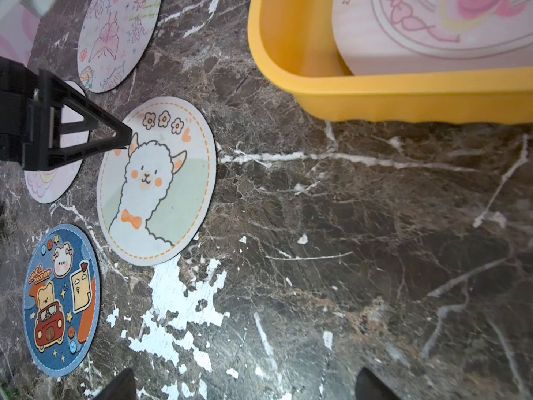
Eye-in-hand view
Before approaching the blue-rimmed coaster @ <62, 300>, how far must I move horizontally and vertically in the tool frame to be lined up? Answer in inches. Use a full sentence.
The in-plane displacement from the gripper axis to the blue-rimmed coaster @ <62, 300> amounts to 9.6 inches to the left and 5.9 inches down.

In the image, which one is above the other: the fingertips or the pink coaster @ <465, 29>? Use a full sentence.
In the image, the pink coaster @ <465, 29> is above the fingertips.

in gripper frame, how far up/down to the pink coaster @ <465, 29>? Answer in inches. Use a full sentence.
The gripper's vertical error to the pink coaster @ <465, 29>, expressed in its own frame, is 4.5 inches up.

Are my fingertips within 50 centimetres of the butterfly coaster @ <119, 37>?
Yes.

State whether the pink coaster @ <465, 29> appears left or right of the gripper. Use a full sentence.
In this image, the pink coaster @ <465, 29> sits on the gripper's right.

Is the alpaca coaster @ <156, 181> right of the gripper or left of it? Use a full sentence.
To grasp the alpaca coaster @ <156, 181>, the jaws have to slide left.

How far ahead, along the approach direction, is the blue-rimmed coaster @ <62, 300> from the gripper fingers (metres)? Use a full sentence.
Projected onto the approach axis, the distance from the fingertips to the blue-rimmed coaster @ <62, 300> comes to 0.179 metres.

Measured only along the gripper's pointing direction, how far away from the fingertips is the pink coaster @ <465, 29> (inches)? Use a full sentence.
Along the tool axis, the pink coaster @ <465, 29> sits beyond the tool tip by 4.4 inches.

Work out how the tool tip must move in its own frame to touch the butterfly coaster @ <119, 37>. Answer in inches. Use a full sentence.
The hand-frame displacement from the fingertips to the butterfly coaster @ <119, 37> is 6.8 inches to the left, 5.5 inches up and 13.1 inches forward.

